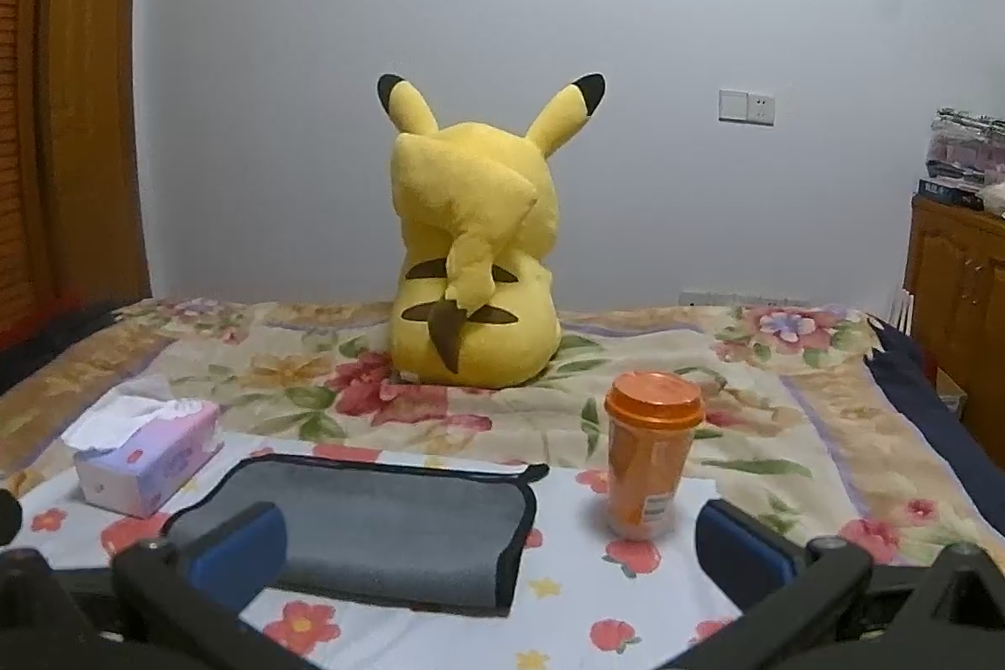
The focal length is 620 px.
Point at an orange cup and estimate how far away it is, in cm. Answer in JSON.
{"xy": [656, 410], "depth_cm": 46.5}
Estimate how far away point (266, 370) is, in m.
0.912
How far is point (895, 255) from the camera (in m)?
1.646
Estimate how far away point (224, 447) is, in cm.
64.5
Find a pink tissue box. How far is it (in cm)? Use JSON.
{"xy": [134, 478], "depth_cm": 49.0}
